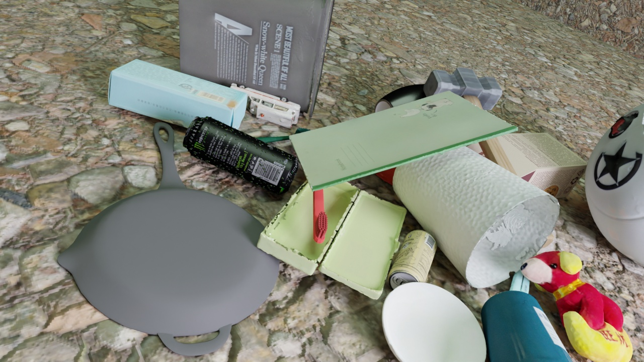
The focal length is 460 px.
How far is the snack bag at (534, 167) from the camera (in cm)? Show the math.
Edges: (484, 141), (570, 192)
Physical span ≈ 16.2 cm
Span in pixels = √((570 − 484)² + (192 − 141)²) = 100 px
Distance from the camera = focal length × physical span / span in pixels = 460 × 16.2 / 100 = 74.5 cm
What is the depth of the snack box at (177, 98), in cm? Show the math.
Edges: (109, 77), (244, 117)
Physical span ≈ 19.7 cm
Span in pixels = √((244 − 109)² + (117 − 77)²) = 141 px
Distance from the camera = focal length × physical span / span in pixels = 460 × 19.7 / 141 = 64.3 cm
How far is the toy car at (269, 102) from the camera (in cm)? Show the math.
Edges: (230, 86), (300, 110)
Physical span ≈ 11.4 cm
Span in pixels = √((300 − 230)² + (110 − 86)²) = 74 px
Distance from the camera = focal length × physical span / span in pixels = 460 × 11.4 / 74 = 70.9 cm
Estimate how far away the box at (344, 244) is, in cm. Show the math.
Edges: (264, 227), (387, 274)
Physical span ≈ 15.0 cm
Span in pixels = √((387 − 264)² + (274 − 227)²) = 132 px
Distance from the camera = focal length × physical span / span in pixels = 460 × 15.0 / 132 = 52.3 cm
